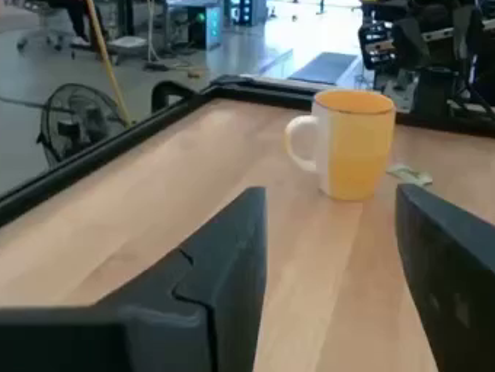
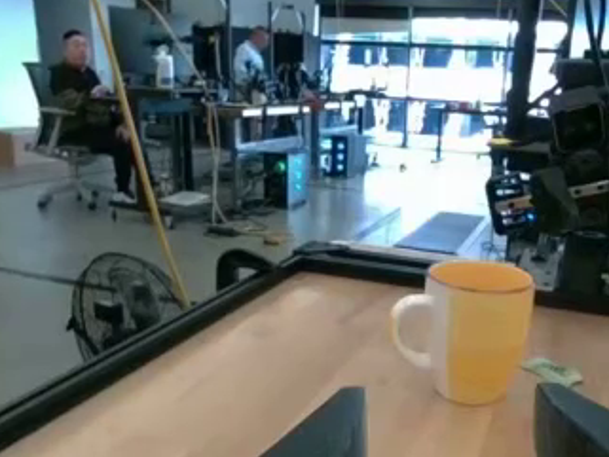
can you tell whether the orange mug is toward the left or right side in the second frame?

right

